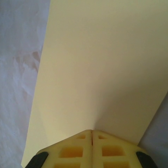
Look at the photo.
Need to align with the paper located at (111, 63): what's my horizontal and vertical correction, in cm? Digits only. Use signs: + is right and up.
+1.1, +4.9

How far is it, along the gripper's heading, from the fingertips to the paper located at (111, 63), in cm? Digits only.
0.8

